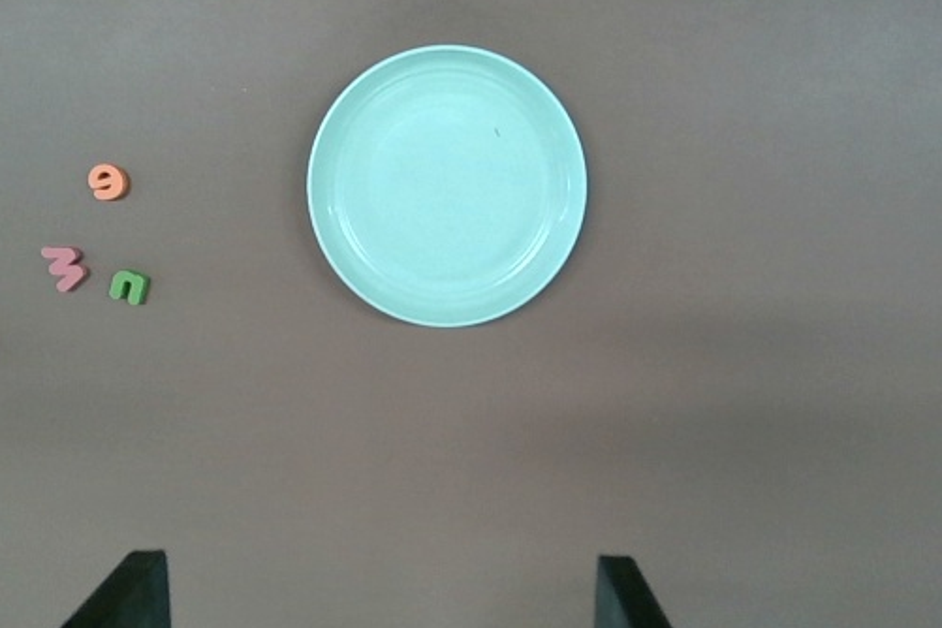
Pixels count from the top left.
| the mint-green plate at pixel (446, 172) vertical alignment error from the gripper axis, hand camera | up by 11.5cm |
| left/right shift for the mint-green plate at pixel (446, 172) | right by 2.1cm |
